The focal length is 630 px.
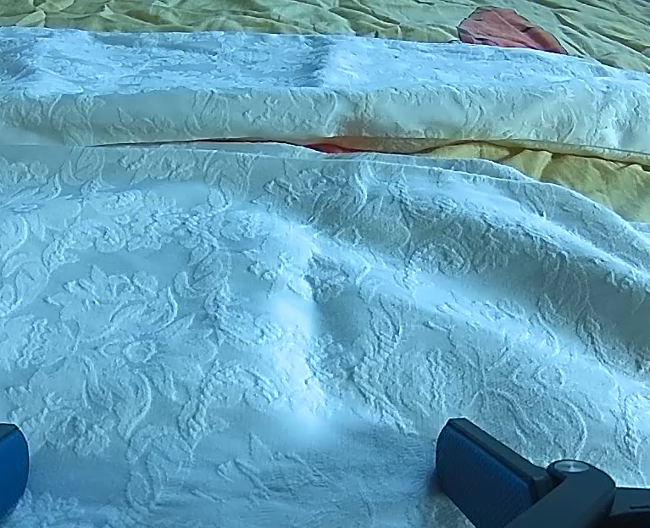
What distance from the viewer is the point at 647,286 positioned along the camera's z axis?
0.187 m

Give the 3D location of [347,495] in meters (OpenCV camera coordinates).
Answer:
(0.006, 0.053, 0.140)

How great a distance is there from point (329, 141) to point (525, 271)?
0.331 ft

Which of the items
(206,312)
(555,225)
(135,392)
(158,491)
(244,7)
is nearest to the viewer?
(158,491)

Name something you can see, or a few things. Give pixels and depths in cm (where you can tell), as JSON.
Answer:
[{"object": "band", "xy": [242, 97]}, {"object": "large white embossed towel", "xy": [208, 292], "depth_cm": 18.7}]

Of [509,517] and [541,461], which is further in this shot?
[541,461]

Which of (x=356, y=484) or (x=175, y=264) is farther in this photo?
(x=175, y=264)

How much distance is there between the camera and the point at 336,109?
0.847 feet

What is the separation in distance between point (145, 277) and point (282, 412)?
65 millimetres

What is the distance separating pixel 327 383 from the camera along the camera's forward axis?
0.546 feet

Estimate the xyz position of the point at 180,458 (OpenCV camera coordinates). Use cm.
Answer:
(-3.4, 4.6, 14.2)

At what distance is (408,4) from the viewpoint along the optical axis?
0.529 metres

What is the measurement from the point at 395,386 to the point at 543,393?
0.135ft

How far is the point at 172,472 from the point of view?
139 mm

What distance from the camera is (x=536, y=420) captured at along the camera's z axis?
157 mm

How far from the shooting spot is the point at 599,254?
0.200 meters

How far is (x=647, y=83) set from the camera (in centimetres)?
29.7

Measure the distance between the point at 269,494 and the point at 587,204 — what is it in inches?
6.30
